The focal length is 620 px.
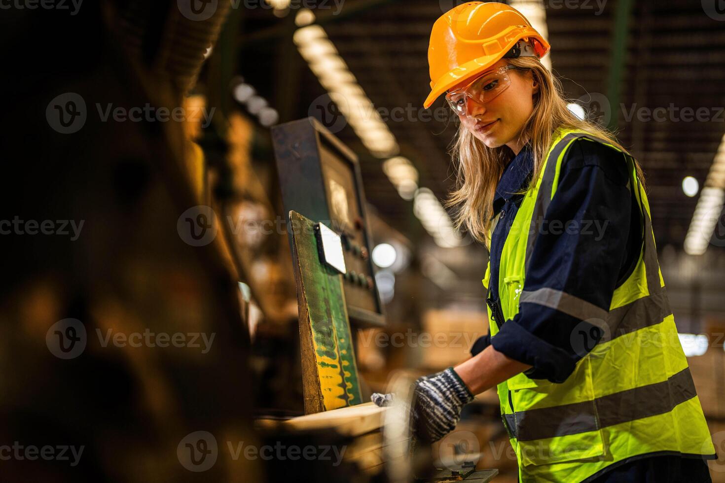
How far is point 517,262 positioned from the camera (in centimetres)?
166

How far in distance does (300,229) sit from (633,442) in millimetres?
1149

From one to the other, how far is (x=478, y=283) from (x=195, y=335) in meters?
25.0

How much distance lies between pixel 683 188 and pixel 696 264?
11.7 metres

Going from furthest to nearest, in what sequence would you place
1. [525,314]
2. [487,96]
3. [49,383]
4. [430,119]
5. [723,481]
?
[430,119] > [723,481] > [487,96] > [525,314] > [49,383]

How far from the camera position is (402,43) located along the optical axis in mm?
8562

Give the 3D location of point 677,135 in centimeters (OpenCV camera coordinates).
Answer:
(555, -186, 1095)

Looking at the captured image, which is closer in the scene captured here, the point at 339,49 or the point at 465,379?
the point at 465,379

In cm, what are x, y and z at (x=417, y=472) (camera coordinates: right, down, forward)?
(14, 60, 160)

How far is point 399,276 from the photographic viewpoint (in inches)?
902

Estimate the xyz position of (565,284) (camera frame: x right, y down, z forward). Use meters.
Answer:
(0.47, 0.10, 1.45)

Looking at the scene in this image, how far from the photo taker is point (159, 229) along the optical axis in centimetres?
102

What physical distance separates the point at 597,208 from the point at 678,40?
7751 millimetres

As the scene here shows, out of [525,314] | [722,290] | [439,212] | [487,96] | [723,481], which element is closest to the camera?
[525,314]

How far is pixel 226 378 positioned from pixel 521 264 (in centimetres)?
94

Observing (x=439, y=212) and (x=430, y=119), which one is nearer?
(x=430, y=119)

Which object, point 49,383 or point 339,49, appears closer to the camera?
point 49,383

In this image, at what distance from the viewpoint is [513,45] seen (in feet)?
5.93

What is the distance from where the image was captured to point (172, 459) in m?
0.93

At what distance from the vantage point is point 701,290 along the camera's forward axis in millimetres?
22062

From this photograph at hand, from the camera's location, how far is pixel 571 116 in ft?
6.16

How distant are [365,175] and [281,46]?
793 centimetres

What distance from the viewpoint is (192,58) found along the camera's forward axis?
9.80 ft
